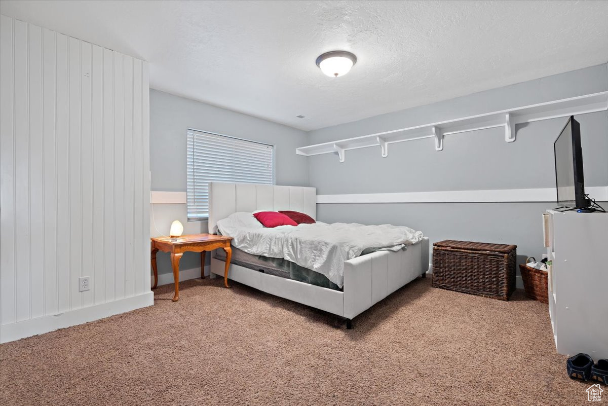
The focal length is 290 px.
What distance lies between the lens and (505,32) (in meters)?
2.20

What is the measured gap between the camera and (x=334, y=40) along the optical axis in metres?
2.31

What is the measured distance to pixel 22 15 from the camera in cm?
199

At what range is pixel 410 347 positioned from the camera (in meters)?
1.85

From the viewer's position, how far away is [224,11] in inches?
76.9

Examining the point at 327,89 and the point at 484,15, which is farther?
the point at 327,89

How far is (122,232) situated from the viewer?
8.29 ft

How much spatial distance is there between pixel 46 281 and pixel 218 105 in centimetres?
267

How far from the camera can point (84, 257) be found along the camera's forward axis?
2.32 meters

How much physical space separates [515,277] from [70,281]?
13.6 ft

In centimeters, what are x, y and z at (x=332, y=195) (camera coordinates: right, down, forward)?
(48, -12, 479)

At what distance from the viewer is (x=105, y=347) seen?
1.90 meters

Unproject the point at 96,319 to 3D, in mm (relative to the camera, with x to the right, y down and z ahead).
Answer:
(-1707, 956, 2344)

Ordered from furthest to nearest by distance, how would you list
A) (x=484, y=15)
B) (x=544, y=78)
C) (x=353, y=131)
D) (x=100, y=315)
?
1. (x=353, y=131)
2. (x=544, y=78)
3. (x=100, y=315)
4. (x=484, y=15)

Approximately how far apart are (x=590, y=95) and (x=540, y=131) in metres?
0.51

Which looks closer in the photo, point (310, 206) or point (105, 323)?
point (105, 323)

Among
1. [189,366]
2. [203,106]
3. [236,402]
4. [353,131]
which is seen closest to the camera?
[236,402]

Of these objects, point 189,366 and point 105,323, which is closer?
point 189,366

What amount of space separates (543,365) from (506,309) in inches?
38.1

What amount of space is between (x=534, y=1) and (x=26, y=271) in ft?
13.0

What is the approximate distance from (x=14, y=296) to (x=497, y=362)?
3.20 metres

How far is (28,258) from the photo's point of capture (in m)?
2.07

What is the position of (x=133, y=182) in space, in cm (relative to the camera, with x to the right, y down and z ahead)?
(-155, -19, 259)
